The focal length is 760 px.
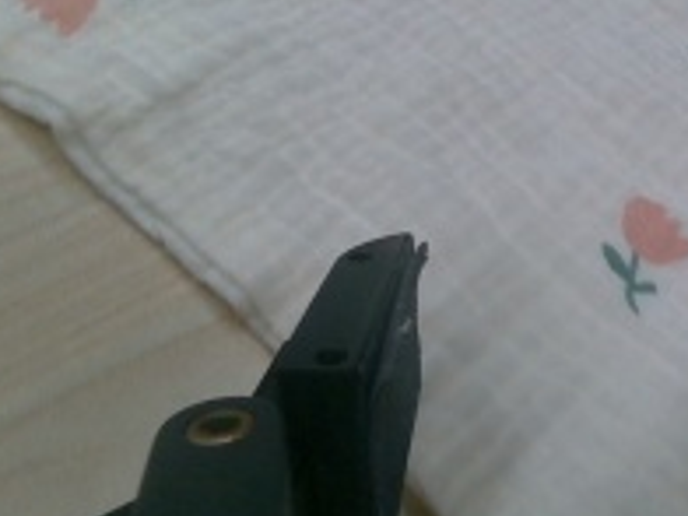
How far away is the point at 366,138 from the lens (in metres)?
0.168

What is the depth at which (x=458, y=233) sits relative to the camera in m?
0.156

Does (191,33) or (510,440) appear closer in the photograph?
(510,440)

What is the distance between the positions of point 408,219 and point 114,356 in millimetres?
60

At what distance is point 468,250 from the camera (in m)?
0.154

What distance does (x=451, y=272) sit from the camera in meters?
0.151

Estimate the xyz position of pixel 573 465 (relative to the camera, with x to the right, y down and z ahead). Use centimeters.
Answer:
(4.1, 3.7, 13.1)

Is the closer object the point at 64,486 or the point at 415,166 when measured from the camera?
the point at 64,486

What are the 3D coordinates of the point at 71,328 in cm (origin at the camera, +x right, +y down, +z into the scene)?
(-4.5, 1.2, 14.0)

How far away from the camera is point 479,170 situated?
166 millimetres

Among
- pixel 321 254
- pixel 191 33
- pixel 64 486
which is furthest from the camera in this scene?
pixel 191 33

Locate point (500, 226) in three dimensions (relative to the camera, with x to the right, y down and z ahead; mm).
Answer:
(33, -7, 158)

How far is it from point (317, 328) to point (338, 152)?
8.9 cm

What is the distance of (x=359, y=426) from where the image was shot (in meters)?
0.074

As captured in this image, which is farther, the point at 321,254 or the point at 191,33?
the point at 191,33

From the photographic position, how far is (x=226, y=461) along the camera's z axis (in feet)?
0.223

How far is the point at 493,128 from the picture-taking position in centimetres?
17.3

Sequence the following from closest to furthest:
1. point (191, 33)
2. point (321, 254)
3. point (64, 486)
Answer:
1. point (64, 486)
2. point (321, 254)
3. point (191, 33)

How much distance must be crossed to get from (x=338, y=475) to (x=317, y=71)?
121mm

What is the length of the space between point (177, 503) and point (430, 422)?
7.6cm

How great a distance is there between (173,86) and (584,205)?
9.2 cm

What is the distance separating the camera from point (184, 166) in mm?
160

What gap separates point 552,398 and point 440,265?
0.034 metres
